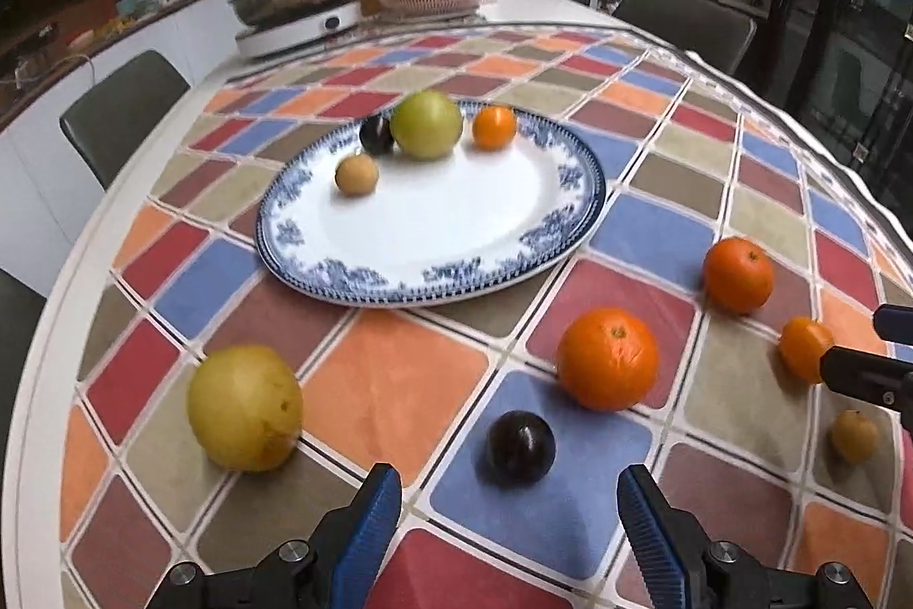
how far away is the small dark round plum from the camera in this shot
[cm] Leave out the unit.
Answer: 13.5
Width across the small dark round plum, please. [cm] Leave out the unit.
Answer: 2.5
I'd like to know which is nearer the camera: the large yellow pear-like fruit or the counter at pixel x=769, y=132.
Answer: large yellow pear-like fruit
